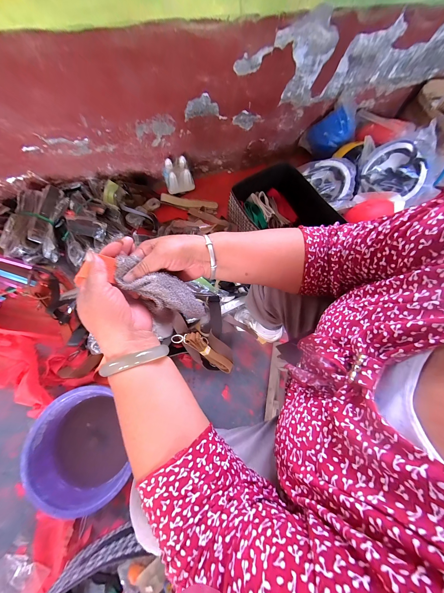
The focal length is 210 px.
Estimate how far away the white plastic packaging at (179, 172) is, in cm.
96.5
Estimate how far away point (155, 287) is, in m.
0.26
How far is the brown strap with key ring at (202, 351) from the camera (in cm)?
69.0
